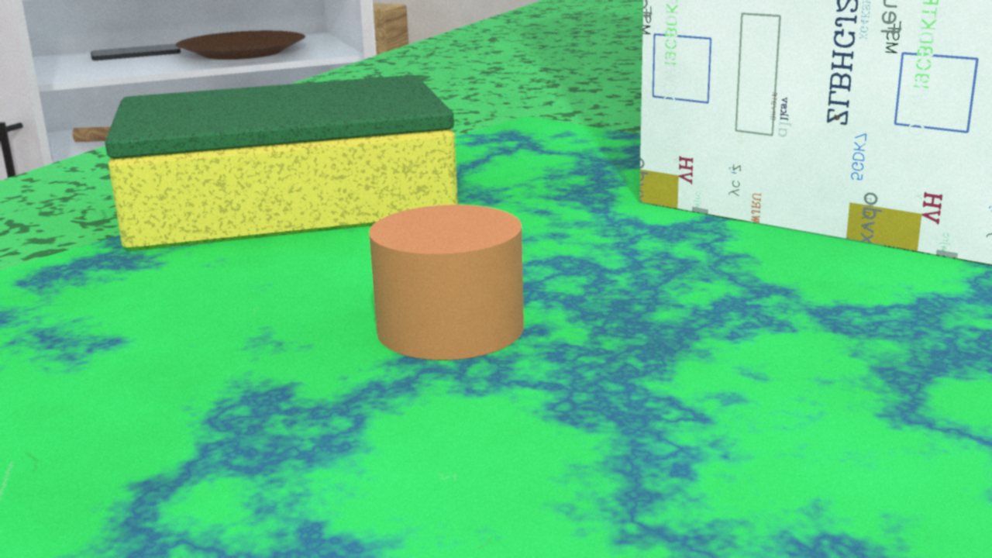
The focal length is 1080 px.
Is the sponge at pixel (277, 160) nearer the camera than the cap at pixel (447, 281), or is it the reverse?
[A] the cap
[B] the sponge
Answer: [A]
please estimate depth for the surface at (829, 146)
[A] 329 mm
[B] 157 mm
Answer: [A]
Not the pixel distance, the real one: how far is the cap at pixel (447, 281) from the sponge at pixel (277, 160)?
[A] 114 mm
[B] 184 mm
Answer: [A]
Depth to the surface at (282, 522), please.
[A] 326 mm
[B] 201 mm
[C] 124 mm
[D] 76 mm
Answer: [B]
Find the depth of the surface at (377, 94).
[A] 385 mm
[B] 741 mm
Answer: [A]
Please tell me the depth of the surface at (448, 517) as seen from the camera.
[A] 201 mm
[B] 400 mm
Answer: [A]
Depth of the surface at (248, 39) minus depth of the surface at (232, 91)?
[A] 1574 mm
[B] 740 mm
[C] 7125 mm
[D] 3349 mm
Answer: [A]
